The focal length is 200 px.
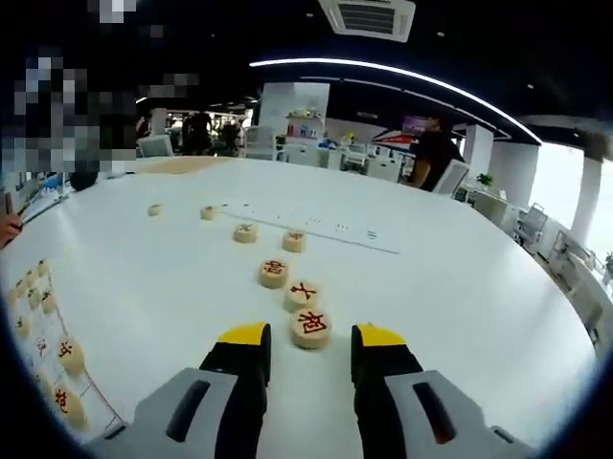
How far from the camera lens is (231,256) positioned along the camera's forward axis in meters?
0.195

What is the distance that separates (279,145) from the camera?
284.9cm

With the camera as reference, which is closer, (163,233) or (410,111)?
(163,233)

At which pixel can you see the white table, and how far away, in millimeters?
(460, 287), 181 millimeters

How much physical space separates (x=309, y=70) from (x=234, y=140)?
8.051 feet

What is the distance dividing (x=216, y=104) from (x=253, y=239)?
5317 millimetres

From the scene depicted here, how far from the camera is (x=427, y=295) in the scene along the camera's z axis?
6.66 inches

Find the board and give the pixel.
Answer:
[44,350]

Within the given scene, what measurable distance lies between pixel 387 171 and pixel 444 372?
9.441 ft

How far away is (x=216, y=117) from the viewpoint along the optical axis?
4.006m

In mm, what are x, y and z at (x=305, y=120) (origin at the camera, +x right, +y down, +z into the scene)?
(-88, -2083, 3393)

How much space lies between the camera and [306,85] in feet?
10.834

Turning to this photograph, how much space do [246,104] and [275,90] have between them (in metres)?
0.775

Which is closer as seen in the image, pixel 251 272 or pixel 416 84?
pixel 251 272

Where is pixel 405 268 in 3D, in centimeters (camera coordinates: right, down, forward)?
(10.9, 4.1, 21.0)

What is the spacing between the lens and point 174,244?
0.648 ft

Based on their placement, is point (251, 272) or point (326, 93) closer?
point (251, 272)

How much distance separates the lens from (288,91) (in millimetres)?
3929

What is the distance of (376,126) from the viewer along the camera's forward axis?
174.41 inches
